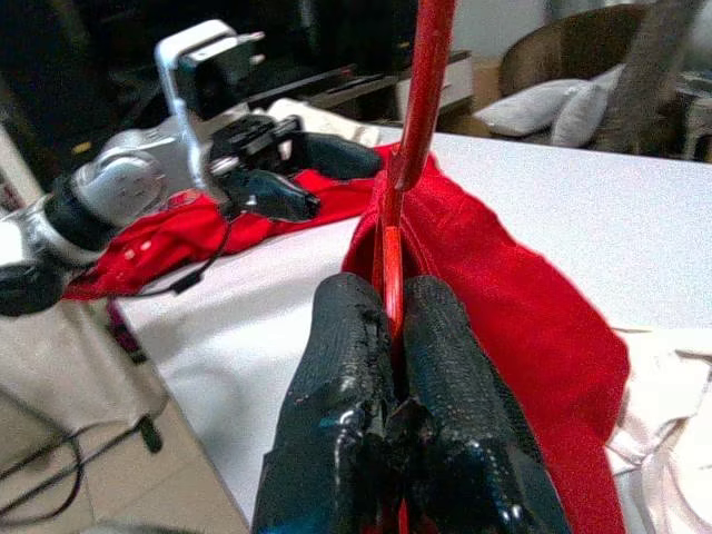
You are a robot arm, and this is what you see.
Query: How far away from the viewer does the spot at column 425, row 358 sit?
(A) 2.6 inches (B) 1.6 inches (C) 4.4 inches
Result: A
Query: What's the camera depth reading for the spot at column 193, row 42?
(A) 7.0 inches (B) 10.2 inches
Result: B
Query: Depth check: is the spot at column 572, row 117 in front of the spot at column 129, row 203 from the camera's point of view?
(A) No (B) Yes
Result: A
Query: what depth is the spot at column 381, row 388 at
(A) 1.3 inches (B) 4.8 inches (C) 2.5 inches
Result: C
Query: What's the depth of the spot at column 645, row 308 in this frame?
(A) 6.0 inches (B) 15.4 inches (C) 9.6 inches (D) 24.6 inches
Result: B
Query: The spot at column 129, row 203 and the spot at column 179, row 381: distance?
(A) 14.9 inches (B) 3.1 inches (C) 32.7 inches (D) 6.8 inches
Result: D
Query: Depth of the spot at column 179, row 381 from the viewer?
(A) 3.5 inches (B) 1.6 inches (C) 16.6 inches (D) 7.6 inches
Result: C
